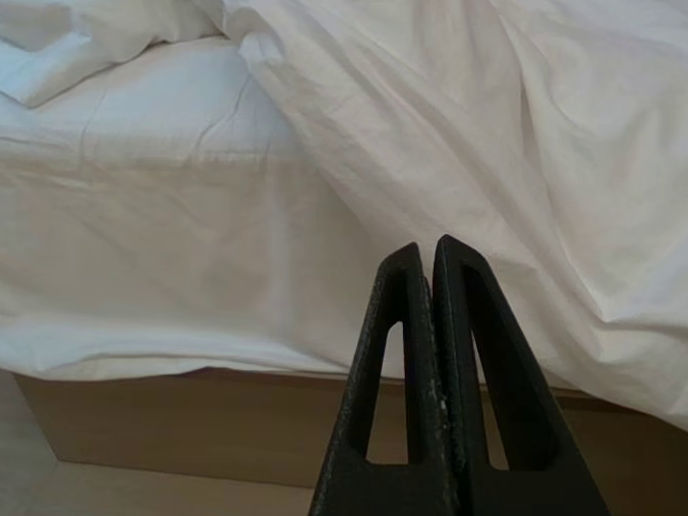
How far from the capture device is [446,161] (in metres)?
0.42

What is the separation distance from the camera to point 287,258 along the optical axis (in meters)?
0.59

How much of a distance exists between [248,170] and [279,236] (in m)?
0.06

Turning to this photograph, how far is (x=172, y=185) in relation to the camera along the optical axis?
586 millimetres

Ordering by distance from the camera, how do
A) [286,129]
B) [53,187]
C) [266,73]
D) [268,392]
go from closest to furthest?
[266,73] → [286,129] → [53,187] → [268,392]

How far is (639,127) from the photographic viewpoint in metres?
0.44

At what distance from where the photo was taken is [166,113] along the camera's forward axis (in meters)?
0.58

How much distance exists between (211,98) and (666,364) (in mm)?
417

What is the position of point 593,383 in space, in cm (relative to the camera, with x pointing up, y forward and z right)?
(-8.3, 42.6, 16.5)

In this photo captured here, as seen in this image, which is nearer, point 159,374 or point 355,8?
point 355,8

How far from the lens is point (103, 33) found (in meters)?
0.61

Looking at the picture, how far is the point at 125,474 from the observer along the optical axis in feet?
3.03

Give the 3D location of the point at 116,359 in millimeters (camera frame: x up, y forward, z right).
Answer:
(-103, 667, -228)

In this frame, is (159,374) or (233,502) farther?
(233,502)

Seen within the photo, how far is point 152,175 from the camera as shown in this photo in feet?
1.92

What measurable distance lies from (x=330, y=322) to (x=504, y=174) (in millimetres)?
249

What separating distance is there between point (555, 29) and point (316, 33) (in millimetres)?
201

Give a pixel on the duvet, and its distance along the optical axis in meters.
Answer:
(634, 173), 0.431 meters
